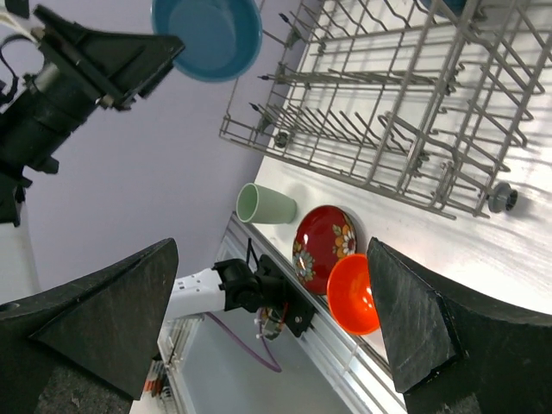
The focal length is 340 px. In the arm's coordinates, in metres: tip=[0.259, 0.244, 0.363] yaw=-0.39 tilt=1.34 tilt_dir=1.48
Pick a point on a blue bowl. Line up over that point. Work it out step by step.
Blue bowl: at (219, 32)
Going straight down, the gripper lands at: (547, 287)
Gap right in the picture: about -0.150 m
Gap up in the picture: about 0.262 m
Picture right, in the arm's axes = (cos(yaw), sin(yaw)) = (cos(-0.39), sin(-0.39)) = (0.925, -0.380)
Picture up, in the arm's axes = (-sin(yaw), cos(yaw)) = (0.380, 0.925)
Move = gap right * picture right + gap up * picture up = -0.150 * (0.925, -0.380) + 0.262 * (0.380, 0.925) = (-0.039, 0.299) m
New position = tip + move = (0.259, 0.244) + (-0.039, 0.299) = (0.220, 0.543) m
Length of the move = sqrt((-0.039)^2 + 0.299^2) = 0.302 m
Lined up to begin with (within 0.02 m)? 0.302 >= 0.02, so no
